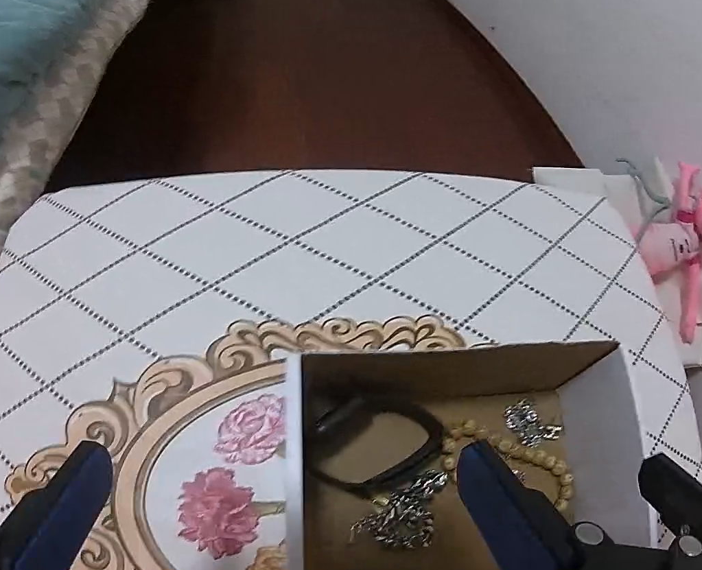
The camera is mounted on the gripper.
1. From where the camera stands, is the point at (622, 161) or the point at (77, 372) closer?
The point at (77, 372).
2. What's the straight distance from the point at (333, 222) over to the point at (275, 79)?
107.4 cm.
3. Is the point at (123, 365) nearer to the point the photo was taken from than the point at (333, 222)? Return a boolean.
True
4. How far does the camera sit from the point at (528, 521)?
7.4 cm.
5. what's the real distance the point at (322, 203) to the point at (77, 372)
20.7 cm.
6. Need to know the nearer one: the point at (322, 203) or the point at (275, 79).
The point at (322, 203).
